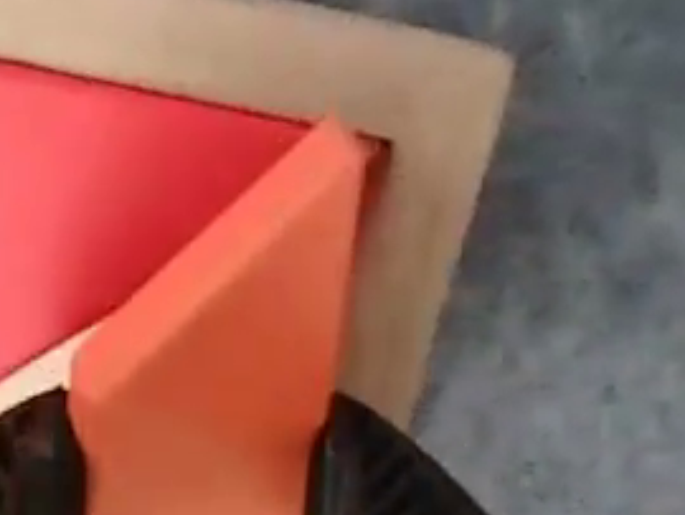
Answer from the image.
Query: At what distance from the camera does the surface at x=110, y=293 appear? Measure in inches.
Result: 4.8 in
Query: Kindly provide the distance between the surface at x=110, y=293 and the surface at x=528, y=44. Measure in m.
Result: 0.052 m
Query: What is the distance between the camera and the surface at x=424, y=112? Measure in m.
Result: 0.118 m
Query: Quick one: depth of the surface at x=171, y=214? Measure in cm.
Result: 11.9 cm
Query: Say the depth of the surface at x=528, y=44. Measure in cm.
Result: 12.5 cm
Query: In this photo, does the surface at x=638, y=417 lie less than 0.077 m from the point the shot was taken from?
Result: no
